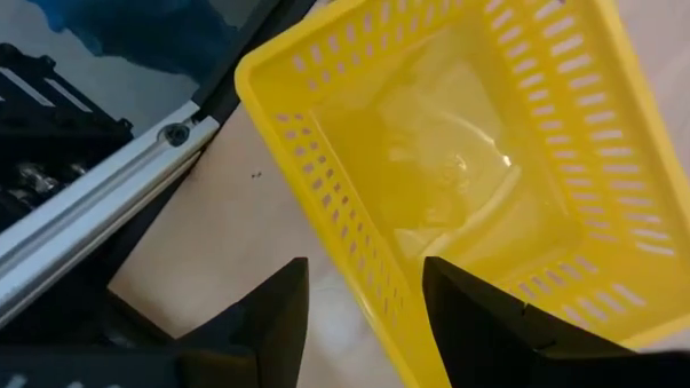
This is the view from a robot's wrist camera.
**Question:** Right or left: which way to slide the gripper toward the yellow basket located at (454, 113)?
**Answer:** Right.

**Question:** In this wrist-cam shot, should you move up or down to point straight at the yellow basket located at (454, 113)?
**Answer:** Up.

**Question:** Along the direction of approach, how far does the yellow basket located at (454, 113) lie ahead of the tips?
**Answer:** ~3.3 inches.

